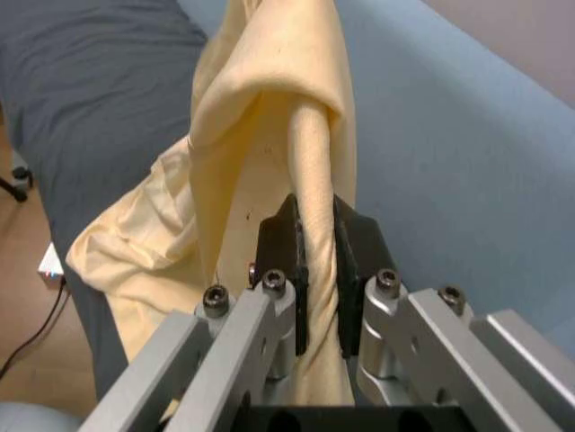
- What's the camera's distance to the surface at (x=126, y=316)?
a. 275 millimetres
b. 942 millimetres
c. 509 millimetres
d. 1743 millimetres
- c. 509 millimetres
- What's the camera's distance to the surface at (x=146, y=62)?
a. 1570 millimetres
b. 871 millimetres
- b. 871 millimetres
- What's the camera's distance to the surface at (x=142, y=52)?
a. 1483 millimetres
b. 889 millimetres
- b. 889 millimetres
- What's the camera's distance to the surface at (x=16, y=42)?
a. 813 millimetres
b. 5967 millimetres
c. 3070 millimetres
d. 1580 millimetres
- a. 813 millimetres
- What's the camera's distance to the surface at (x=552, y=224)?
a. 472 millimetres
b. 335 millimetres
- a. 472 millimetres
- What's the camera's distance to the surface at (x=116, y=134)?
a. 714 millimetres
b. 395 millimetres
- a. 714 millimetres
